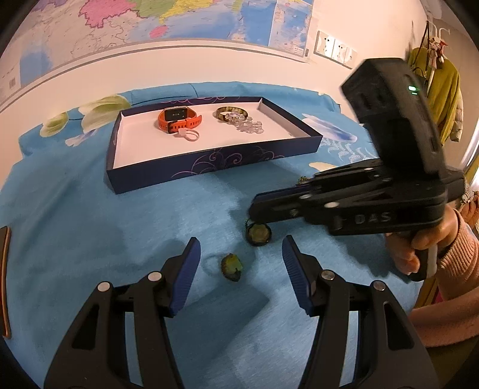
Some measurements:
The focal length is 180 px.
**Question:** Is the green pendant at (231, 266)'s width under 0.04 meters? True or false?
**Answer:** true

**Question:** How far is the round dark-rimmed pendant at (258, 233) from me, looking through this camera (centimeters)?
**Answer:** 15.1 centimeters

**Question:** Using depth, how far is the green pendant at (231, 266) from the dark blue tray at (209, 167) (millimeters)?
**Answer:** 115 millimeters

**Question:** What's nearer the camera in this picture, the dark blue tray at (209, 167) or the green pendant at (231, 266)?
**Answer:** the green pendant

